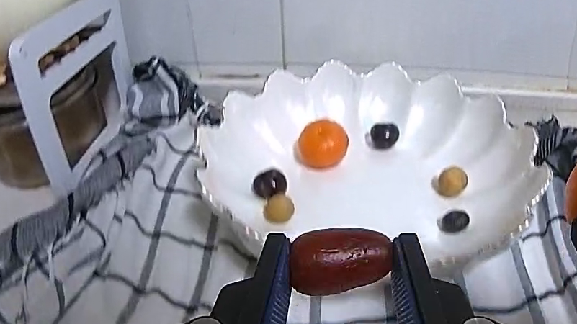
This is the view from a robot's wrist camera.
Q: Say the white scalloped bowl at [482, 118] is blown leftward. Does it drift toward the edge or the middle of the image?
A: The middle.
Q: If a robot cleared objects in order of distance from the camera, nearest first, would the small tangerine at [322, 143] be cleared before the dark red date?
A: No.
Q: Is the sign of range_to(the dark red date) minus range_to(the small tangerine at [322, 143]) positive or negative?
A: Negative.
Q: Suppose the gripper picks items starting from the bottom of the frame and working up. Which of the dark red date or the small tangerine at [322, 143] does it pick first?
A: The dark red date.
